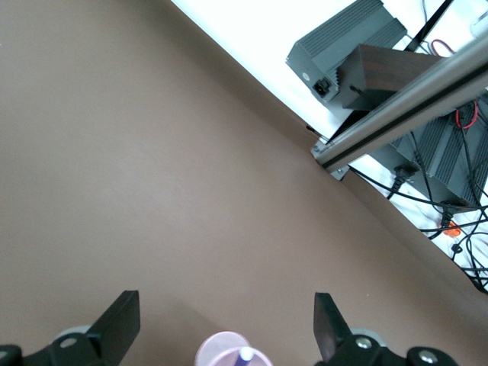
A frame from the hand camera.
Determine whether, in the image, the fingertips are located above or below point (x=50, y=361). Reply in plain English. The fingertips appear above point (x=50, y=361) in the image.
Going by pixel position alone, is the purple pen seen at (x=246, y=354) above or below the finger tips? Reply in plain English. The purple pen seen at (x=246, y=354) appears below the finger tips in the 2D image.
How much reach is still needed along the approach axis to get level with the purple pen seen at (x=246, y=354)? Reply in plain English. Projected onto the approach axis, the distance from the fingertips to the purple pen seen at (x=246, y=354) comes to 0.128 m.
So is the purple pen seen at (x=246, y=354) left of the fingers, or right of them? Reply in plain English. Measured against the claw, the purple pen seen at (x=246, y=354) lies right.
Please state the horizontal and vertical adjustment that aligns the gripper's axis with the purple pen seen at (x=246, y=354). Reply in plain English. To center the purple pen seen at (x=246, y=354) on the tool axis, the gripper moves 0.010 m to the right and 0.122 m down.
